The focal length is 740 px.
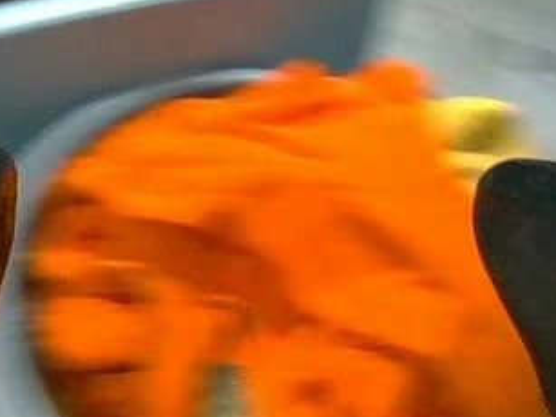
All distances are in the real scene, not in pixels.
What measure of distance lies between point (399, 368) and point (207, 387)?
79 mm

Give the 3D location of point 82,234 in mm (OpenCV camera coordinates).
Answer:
(-102, 14, 377)

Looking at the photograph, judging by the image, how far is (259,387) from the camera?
0.987 feet

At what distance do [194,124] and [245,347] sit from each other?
0.486ft

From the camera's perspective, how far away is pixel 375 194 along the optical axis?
13.95 inches

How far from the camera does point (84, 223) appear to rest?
0.38 meters

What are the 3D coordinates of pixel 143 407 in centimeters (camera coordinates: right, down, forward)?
(-5.7, 8.3, 31.1)

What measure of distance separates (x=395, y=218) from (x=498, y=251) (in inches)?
9.64

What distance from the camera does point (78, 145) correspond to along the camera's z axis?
1.378 ft

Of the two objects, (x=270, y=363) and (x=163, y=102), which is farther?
(x=163, y=102)

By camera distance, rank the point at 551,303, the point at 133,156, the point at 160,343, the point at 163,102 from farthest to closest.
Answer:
the point at 163,102 > the point at 133,156 > the point at 160,343 > the point at 551,303

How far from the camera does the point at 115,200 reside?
0.36 meters

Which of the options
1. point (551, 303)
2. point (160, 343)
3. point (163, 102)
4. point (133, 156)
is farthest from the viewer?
point (163, 102)

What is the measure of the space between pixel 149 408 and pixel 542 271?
9.49 inches

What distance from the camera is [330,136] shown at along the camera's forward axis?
1.299 ft

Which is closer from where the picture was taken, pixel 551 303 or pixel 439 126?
pixel 551 303

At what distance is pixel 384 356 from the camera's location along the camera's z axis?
31.6cm

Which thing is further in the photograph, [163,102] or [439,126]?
[163,102]

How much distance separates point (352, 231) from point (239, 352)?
2.97 inches

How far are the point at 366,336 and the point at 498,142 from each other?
0.495 ft

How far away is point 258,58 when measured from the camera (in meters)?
0.51

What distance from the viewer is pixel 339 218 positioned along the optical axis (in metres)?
0.35

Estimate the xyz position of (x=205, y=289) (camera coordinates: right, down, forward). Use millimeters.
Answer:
(-35, 38, 349)
